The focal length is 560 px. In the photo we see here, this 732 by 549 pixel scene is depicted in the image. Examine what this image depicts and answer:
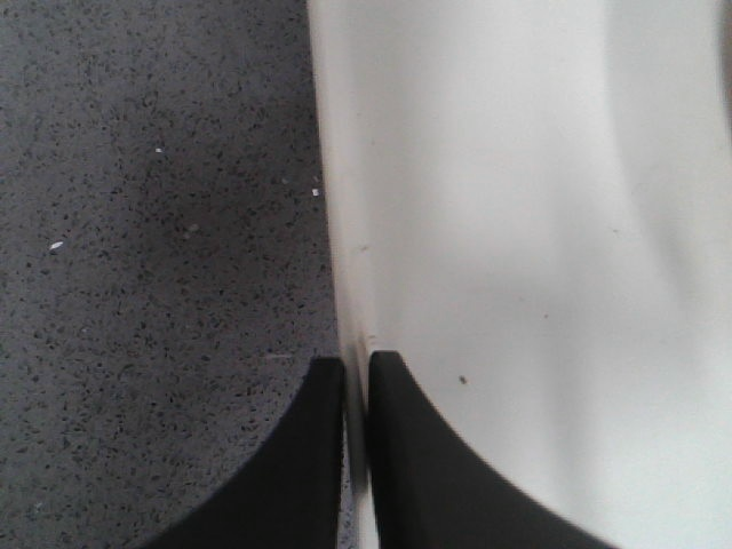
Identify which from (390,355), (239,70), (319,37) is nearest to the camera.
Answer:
(390,355)

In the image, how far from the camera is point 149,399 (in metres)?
0.230

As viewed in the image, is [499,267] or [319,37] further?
[319,37]

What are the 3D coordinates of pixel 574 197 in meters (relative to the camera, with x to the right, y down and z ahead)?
(0.057, -0.014, 0.145)

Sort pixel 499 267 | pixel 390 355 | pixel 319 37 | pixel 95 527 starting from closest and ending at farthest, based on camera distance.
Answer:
pixel 390 355 → pixel 499 267 → pixel 319 37 → pixel 95 527

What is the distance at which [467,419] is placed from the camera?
13.9cm

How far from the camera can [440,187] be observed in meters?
0.148

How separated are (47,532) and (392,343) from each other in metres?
0.172

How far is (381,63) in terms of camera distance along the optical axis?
0.151 meters

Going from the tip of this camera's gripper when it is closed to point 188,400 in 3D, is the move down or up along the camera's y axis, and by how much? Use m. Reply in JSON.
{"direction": "down", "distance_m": 0.031}

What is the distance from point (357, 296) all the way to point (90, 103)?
17.7cm

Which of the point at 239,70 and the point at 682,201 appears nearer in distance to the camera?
the point at 682,201

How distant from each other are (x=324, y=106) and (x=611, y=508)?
0.144 metres

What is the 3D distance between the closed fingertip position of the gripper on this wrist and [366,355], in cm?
2.0

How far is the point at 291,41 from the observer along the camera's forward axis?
26.4 cm

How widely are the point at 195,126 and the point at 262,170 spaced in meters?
0.037

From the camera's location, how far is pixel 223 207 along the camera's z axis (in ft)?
0.811

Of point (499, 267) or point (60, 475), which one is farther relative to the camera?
point (60, 475)

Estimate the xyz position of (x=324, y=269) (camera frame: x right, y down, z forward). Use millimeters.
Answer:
(-13, 8, 246)

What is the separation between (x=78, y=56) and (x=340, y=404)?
0.234 metres

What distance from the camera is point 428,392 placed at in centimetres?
14.0

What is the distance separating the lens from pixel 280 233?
246 mm

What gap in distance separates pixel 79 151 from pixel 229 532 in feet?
0.752

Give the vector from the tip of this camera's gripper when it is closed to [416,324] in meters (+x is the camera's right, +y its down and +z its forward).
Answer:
(0.016, -0.011, 0.022)

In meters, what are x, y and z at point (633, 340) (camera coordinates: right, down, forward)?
(0.069, 0.022, 0.141)

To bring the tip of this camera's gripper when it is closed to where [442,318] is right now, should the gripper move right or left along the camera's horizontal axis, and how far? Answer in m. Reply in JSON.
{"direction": "right", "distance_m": 0.022}

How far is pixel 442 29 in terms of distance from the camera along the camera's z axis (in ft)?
0.488
